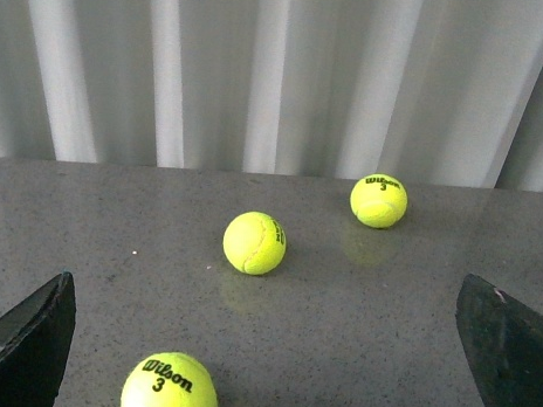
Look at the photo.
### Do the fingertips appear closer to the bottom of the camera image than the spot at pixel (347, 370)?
no

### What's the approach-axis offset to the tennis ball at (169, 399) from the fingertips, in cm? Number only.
12.4

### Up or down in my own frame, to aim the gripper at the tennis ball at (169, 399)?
down

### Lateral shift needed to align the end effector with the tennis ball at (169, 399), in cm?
left 4.2

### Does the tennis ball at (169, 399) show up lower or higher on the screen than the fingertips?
lower

